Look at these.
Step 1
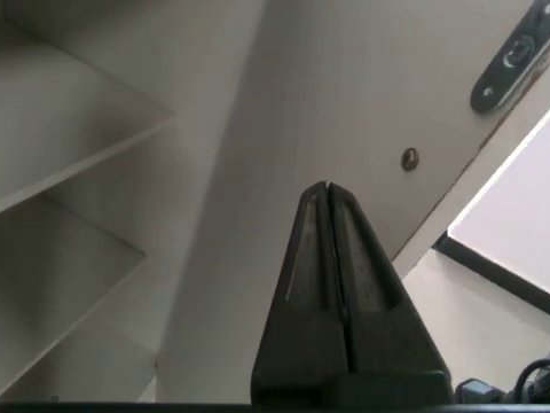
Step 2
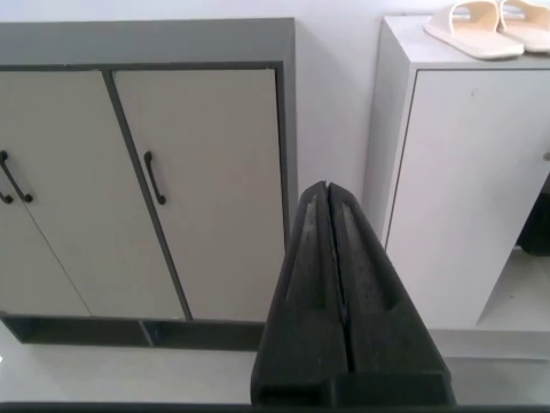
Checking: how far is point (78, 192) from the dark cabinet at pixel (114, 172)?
0.1 m
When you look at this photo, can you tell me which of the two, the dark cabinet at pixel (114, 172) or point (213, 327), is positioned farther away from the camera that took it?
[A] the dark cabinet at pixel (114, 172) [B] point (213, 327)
[B] point (213, 327)
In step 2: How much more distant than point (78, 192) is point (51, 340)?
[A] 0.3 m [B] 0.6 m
[A] 0.3 m
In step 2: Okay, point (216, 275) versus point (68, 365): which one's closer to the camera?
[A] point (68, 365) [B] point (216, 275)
[B] point (216, 275)
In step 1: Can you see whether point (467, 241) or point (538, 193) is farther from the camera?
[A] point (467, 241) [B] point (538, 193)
[A] point (467, 241)
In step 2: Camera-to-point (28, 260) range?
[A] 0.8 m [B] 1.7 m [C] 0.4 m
[A] 0.8 m
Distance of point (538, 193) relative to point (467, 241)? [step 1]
0.3 m
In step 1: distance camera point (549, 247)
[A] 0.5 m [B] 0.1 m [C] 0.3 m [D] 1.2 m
[D] 1.2 m
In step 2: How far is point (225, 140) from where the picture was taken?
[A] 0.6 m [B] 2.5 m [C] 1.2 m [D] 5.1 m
[A] 0.6 m
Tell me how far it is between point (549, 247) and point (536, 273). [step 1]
0.1 m
